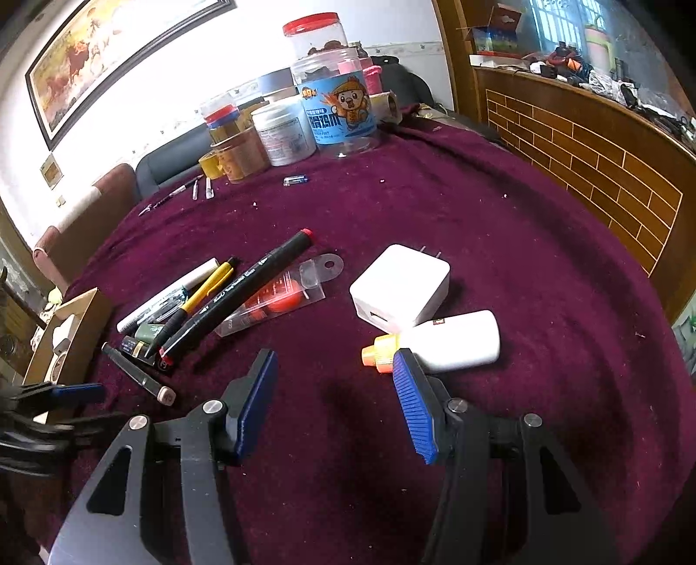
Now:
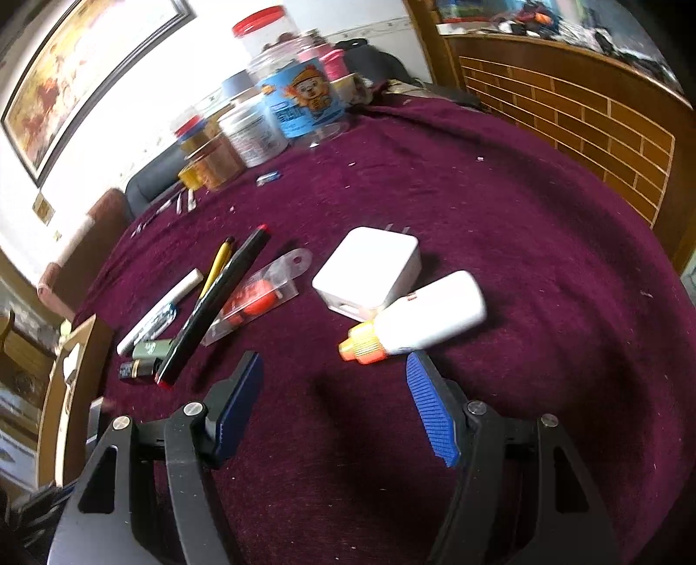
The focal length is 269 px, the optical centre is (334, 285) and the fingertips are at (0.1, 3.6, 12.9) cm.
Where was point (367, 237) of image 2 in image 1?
[404, 255]
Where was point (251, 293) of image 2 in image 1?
[278, 290]
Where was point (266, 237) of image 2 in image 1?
[307, 239]
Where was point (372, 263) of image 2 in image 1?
[408, 280]
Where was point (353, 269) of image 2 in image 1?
[390, 283]
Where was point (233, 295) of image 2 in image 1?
[260, 290]
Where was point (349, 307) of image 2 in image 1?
[379, 319]
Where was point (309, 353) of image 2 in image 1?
[330, 357]
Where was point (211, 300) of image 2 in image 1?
[236, 292]
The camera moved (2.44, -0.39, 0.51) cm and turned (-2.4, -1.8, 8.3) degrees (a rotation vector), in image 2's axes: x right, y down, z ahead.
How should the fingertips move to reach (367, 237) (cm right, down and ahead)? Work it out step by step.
Same point in image 1: (404, 255)
Lens distortion: small
Without the rotation = (404, 255) rotated by (2.4, 1.8, -8.3) degrees = (408, 233)
Shift in x = 408 - 367 = 41 px
Pixels from centre = 408 - 334 = 74 px
Depth = (focal length × move right - pixels from centre × move ahead) / shift = (269 × 2.44 - 74 × 0.51) / 41 = (656.36 - 37.74) / 41 = 618.62 / 41 = 15.1 cm
Right of the camera = (x - centre x) × depth / focal length = (367 - 334) × 15.1 / 269 = 1.9 cm
Down from the camera = (y - centre y) × depth / focal length = (237 - 285) × 15.1 / 269 = -2.7 cm
Offset = (right, down, depth) - fingertips = (1.9, -2.7, 15.1) - (0.1, 3.6, 12.9) = (1.8, -6.3, 2.2) cm
Between the fingers? no
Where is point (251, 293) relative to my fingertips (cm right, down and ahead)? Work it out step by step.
Same point in image 1: (278, 290)
Lens distortion: too large to triangulate
Estimated depth ≈ 17.9 cm
Right of the camera ≈ -5.7 cm
Down from the camera ≈ 0.6 cm
Offset = (right, down, depth) - fingertips = (-5.7, 0.6, 17.9) - (0.1, 3.6, 12.9) = (-5.8, -3.0, 5.0) cm
Between the fingers? no
